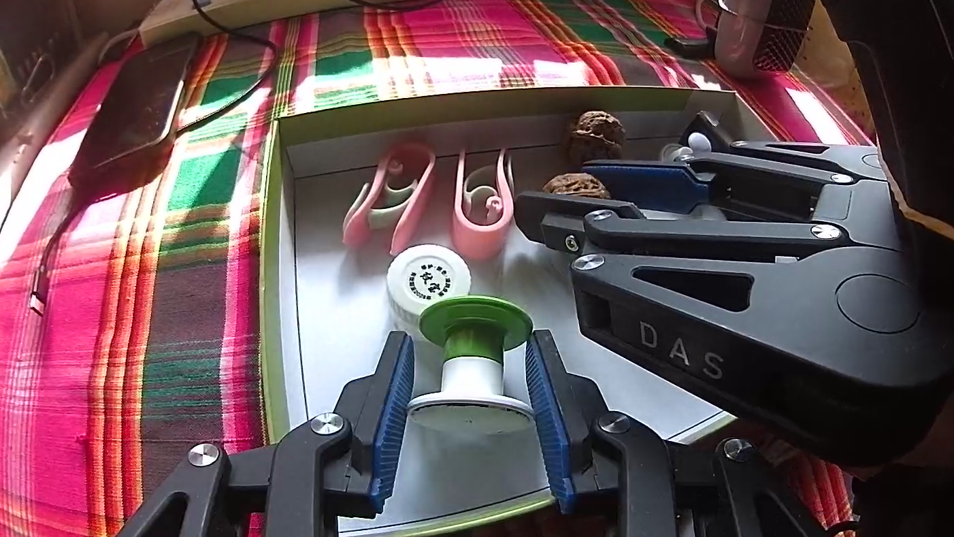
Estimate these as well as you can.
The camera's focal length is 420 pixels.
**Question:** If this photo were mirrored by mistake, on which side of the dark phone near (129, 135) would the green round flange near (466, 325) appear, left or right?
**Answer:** left

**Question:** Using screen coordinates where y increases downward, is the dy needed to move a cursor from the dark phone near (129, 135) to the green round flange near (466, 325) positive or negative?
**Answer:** positive

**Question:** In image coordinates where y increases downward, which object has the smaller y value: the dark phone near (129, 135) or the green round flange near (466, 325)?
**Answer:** the dark phone

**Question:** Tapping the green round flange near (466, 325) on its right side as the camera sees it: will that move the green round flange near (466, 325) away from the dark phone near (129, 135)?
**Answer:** no

